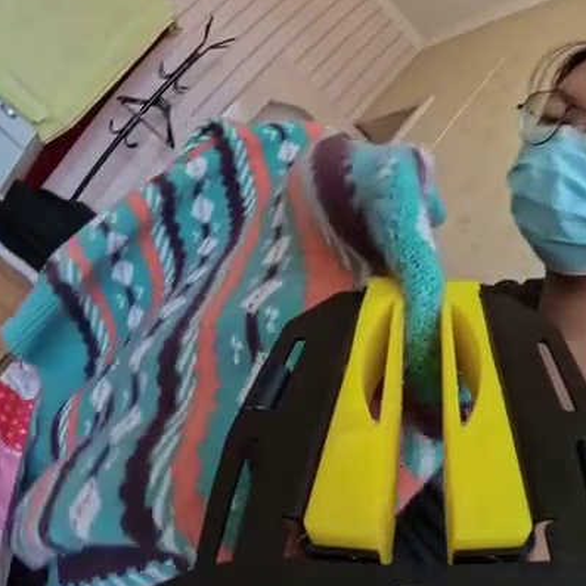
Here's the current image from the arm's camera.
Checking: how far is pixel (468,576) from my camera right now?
0.046 metres.
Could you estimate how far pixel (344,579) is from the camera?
0.051 metres.
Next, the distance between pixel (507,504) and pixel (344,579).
0.031 metres.
